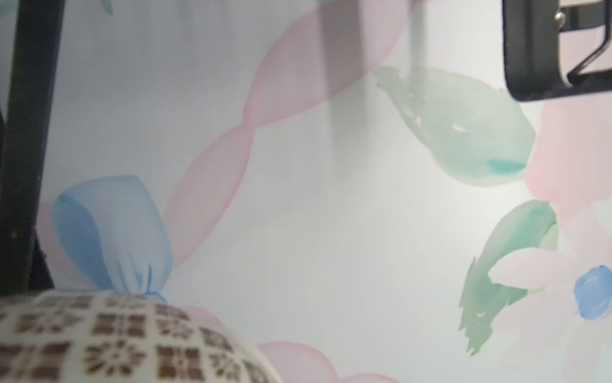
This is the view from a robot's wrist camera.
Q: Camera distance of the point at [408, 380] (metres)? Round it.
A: Approx. 0.22 m
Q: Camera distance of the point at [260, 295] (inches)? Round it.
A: Approx. 8 in
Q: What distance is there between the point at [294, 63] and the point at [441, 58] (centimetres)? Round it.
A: Approx. 7 cm
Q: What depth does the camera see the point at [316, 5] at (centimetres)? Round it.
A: Approx. 20 cm
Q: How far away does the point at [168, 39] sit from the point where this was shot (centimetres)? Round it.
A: Approx. 19 cm
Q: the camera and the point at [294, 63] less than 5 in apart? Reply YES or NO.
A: NO
